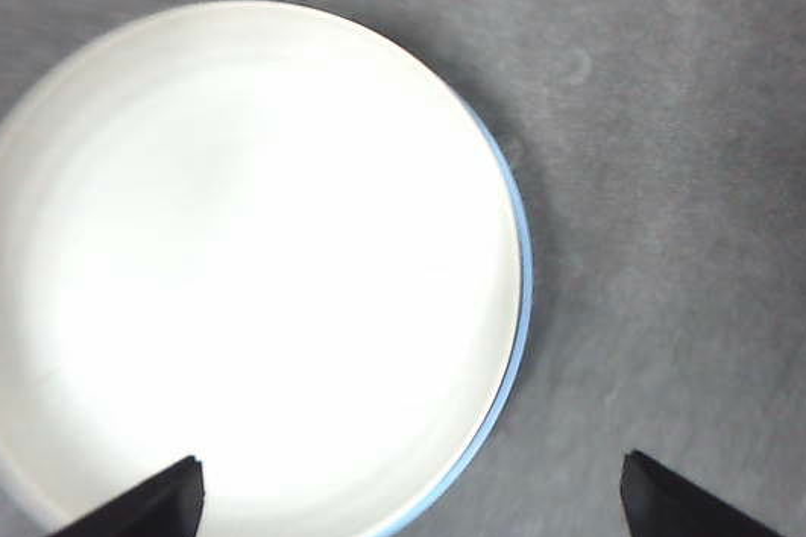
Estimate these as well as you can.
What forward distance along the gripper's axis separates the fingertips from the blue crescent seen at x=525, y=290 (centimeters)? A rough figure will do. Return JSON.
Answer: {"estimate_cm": 12}
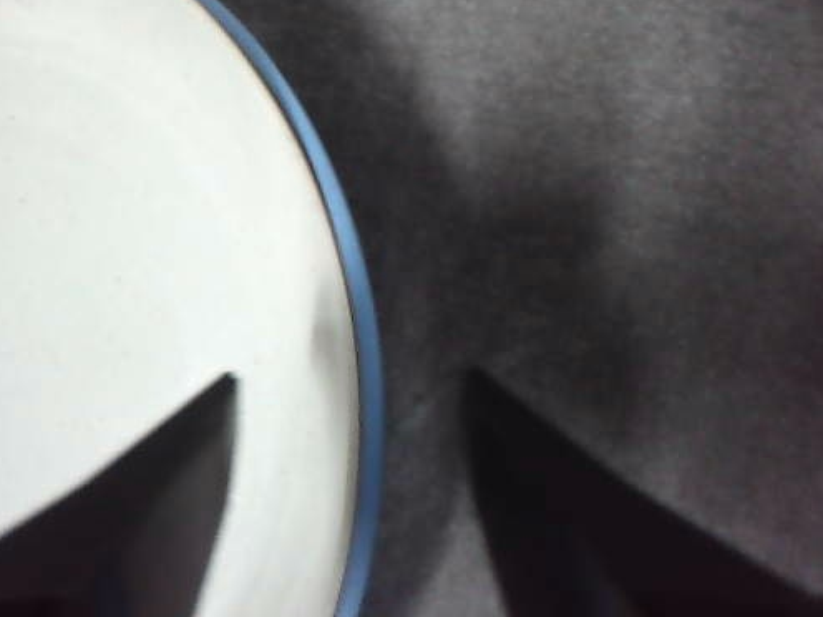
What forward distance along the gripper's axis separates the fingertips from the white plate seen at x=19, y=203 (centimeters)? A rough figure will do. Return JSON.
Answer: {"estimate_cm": 6}
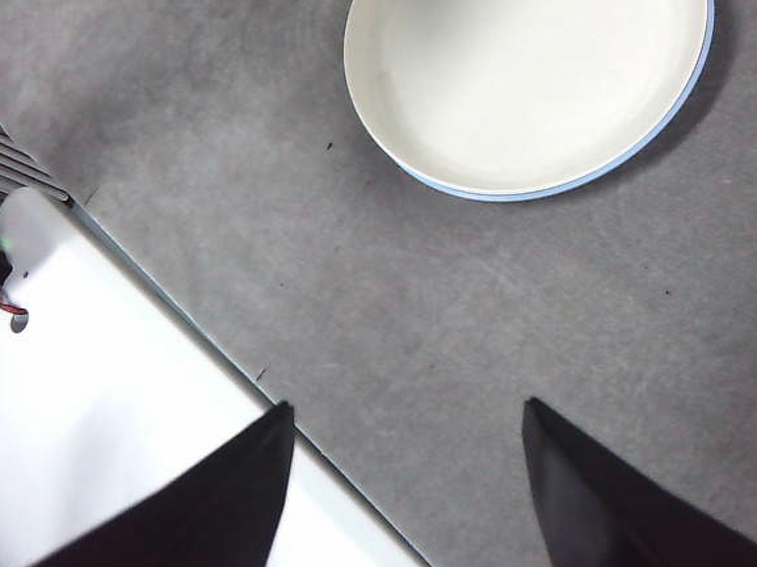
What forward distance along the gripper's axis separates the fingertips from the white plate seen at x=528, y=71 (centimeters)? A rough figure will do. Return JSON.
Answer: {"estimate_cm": 27}
